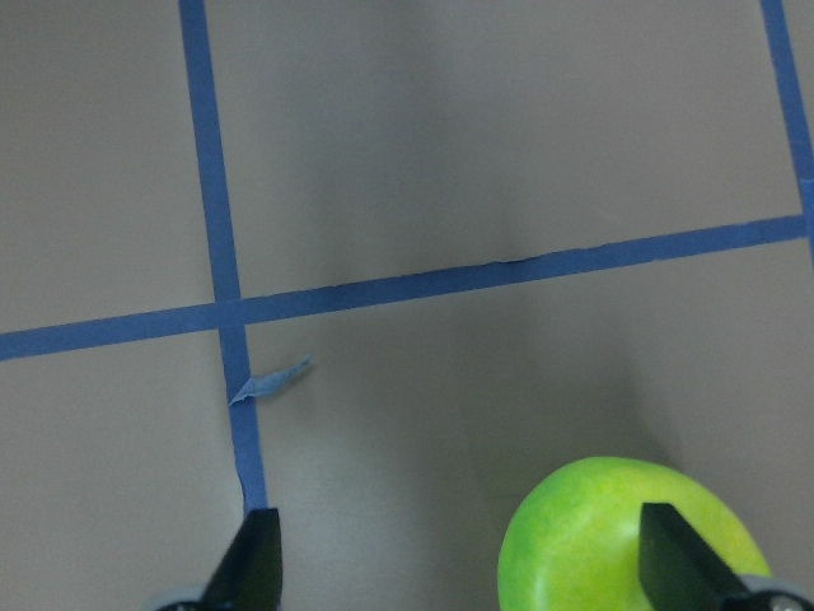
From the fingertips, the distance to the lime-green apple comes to 1.5 inches.
